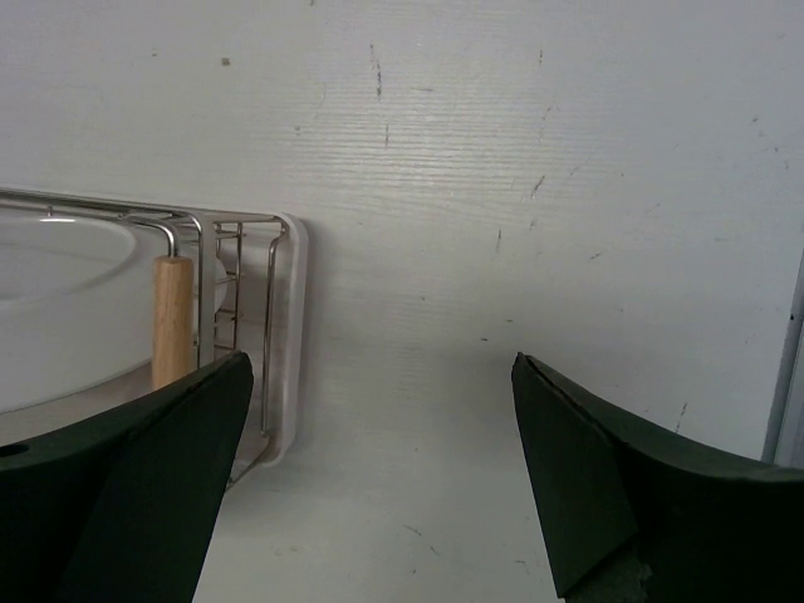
[request] If this photo were printed and then turned round through a half circle, which side would the wooden handle be on, right or left?
[reply] right
[request] Between saying the wooden handle is on the photo's right and saying it is on the photo's left, which is accurate, the first or the second?
[reply] the second
